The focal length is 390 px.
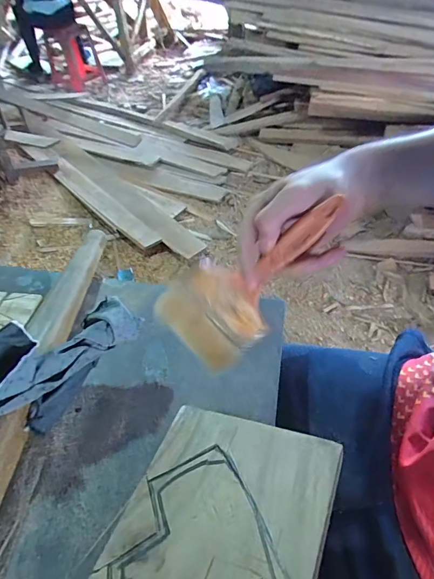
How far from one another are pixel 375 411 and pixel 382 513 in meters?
0.094

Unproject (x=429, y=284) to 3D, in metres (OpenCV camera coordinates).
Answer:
(0.831, -0.018, 1.536)

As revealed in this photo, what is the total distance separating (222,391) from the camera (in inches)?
15.86

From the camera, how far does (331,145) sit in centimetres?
220.9

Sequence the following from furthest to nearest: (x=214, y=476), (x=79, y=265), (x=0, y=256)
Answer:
(x=0, y=256)
(x=79, y=265)
(x=214, y=476)

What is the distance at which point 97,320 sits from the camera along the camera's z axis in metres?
0.382

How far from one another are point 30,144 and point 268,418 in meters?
2.192

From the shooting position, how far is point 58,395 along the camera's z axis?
371mm

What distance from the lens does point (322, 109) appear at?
201.0 centimetres

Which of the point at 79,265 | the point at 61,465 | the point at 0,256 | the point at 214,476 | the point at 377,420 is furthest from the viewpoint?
the point at 0,256

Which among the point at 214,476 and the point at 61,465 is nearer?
the point at 214,476

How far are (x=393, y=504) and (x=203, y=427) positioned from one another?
17.7 centimetres

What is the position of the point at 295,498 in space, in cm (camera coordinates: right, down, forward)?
(5.7, 15.1, 28.5)

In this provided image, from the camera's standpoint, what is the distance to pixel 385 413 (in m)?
0.395

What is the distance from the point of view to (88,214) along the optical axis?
1912 millimetres

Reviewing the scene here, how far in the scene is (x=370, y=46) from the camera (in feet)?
6.287

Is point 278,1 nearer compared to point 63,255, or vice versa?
point 63,255

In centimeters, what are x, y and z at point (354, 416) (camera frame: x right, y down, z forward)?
(14.0, 13.0, 40.1)

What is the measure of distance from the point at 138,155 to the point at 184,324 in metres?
2.138

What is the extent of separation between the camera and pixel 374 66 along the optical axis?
74.78 inches

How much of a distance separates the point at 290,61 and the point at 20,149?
4.981 feet

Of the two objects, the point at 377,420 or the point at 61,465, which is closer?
the point at 61,465

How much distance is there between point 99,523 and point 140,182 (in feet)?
6.450
